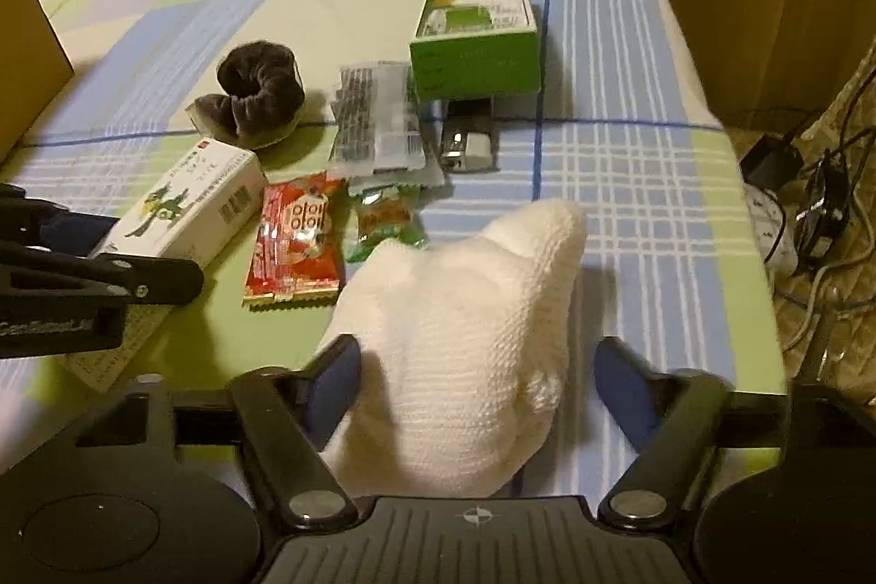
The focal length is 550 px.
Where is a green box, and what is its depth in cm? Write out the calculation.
Pixel: (476, 44)
Opposite edges: (413, 39), (537, 30)
Size in pixels = sqrt((537 - 413)^2 + (39 - 30)^2) = 124 px
True size: about 5.4 cm
Depth = focal length * true size / size in pixels = 550 * 5.4 / 124 = 24.0 cm
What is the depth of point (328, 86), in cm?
30.1
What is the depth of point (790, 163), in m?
0.565
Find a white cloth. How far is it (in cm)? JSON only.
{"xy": [460, 328], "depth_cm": 12.6}
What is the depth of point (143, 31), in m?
0.393
